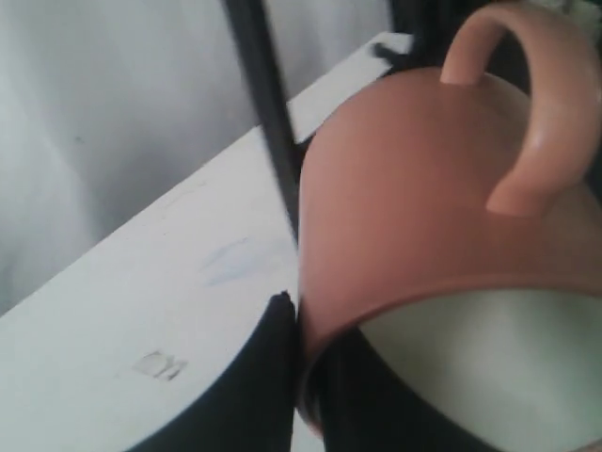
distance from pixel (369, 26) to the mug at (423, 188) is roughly 83.4 cm
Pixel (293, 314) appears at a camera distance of 10.3 cm.
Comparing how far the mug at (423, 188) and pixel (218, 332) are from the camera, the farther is pixel (218, 332).
